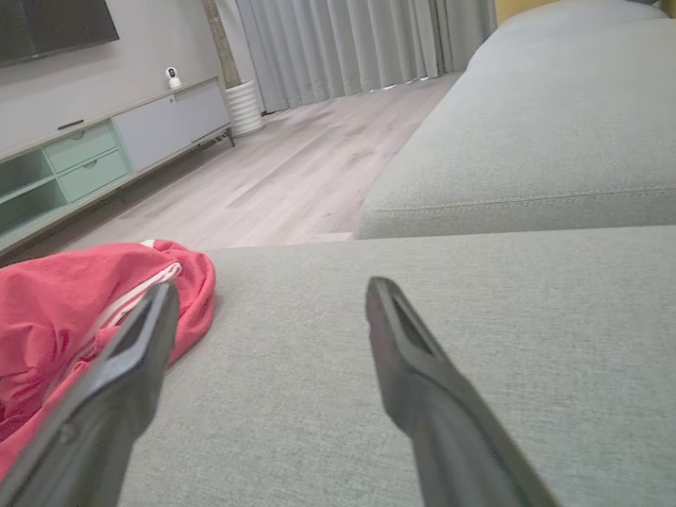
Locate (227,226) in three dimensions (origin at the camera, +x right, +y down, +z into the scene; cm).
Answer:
(-42.7, -10.6, 175.3)

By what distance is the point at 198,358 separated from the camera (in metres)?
0.342

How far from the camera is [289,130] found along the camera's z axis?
3.221m

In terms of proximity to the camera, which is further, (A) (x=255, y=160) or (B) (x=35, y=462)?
(A) (x=255, y=160)

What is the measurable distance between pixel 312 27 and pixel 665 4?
2687 mm

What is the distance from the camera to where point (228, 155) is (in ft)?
9.770

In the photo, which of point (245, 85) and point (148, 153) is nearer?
point (148, 153)

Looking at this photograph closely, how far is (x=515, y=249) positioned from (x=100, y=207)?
272.3cm

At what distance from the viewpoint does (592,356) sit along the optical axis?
257 mm

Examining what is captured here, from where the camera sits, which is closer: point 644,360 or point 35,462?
point 35,462

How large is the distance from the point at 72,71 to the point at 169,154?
70.9cm

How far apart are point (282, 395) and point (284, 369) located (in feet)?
0.078

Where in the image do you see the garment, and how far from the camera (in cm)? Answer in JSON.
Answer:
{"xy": [10, 343], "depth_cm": 29.9}

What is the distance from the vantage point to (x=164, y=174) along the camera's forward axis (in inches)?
118.96

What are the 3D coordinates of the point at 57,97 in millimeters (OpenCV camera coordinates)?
(-1542, -865, 2366)

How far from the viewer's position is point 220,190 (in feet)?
7.459

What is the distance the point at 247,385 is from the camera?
0.985ft

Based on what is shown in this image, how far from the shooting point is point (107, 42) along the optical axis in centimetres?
257.8
